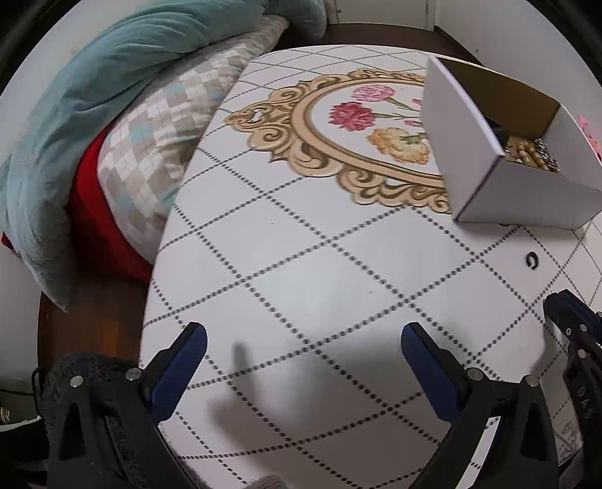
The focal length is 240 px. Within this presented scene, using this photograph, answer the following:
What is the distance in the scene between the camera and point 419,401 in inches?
4.12

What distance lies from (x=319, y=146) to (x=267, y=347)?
0.522ft

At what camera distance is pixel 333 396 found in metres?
0.116

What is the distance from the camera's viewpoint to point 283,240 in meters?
0.160

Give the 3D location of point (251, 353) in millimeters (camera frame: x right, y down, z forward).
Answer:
(-31, 68, 134)

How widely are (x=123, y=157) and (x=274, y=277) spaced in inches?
9.22

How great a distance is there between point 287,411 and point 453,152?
0.656 ft

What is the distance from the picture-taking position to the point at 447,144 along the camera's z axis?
0.442 ft

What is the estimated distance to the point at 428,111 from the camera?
0.520 ft

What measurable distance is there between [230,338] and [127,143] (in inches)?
9.99

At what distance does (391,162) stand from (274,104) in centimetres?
14.3

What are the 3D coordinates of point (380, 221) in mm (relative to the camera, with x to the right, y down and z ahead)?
(53, -16, 152)

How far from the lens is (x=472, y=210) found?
0.411ft

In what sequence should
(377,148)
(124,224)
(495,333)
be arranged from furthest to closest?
(124,224) → (377,148) → (495,333)

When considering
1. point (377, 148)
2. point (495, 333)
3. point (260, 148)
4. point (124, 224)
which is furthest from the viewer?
point (124, 224)

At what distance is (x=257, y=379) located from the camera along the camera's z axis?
0.128 m

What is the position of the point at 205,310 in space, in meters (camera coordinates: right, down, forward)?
(-0.066, 0.045, 0.150)

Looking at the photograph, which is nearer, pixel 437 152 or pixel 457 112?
pixel 457 112

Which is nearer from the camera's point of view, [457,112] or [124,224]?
[457,112]

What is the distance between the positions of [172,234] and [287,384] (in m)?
0.149

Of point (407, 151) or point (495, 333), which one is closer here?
point (495, 333)

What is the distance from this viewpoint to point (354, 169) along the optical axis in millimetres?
172

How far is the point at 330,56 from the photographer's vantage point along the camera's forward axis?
0.846ft
